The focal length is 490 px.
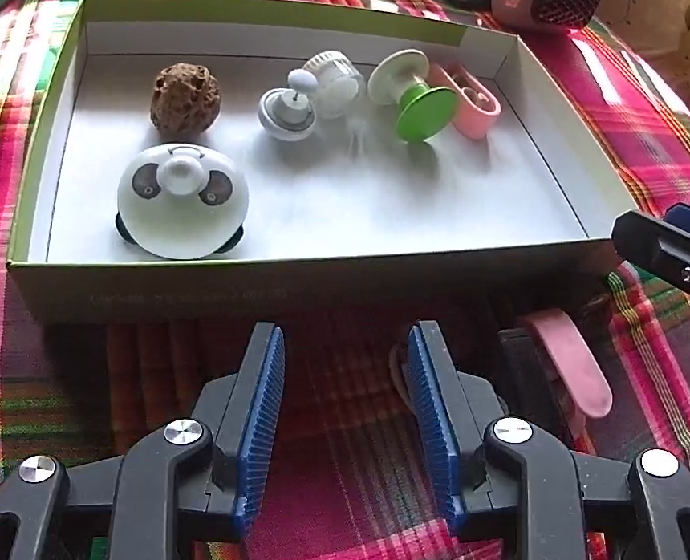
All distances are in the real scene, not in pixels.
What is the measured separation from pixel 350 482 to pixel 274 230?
0.093m

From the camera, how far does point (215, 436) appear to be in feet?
0.271

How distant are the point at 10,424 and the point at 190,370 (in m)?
0.061

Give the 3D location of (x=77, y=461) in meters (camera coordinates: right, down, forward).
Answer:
(-0.076, 0.055, 0.121)

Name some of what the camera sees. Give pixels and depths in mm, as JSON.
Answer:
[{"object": "ribbed white cap", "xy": [337, 79], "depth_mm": 200}, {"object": "open cardboard box", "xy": [265, 292], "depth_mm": 144}, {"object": "white panda dome", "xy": [182, 200], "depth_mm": 152}, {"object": "pink clip", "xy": [473, 103], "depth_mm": 228}, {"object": "green spool", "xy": [417, 103], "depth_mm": 203}, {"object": "brown walnut", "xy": [184, 99], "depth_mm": 170}]

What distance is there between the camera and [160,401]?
138 millimetres

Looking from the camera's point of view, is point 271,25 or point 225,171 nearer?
point 225,171

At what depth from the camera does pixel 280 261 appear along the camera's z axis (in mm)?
131

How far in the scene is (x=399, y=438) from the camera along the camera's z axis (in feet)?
0.500

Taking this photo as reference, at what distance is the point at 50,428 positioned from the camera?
0.123 meters

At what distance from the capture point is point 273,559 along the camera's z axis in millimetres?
123

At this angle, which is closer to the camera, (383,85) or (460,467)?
(460,467)

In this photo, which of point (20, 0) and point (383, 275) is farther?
point (20, 0)

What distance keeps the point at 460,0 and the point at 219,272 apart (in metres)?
0.329

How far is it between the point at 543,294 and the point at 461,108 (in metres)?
0.102

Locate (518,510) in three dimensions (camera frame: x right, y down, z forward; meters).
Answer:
(0.026, 0.036, 0.066)

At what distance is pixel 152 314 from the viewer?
0.141m

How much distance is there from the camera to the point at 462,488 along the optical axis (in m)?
0.075
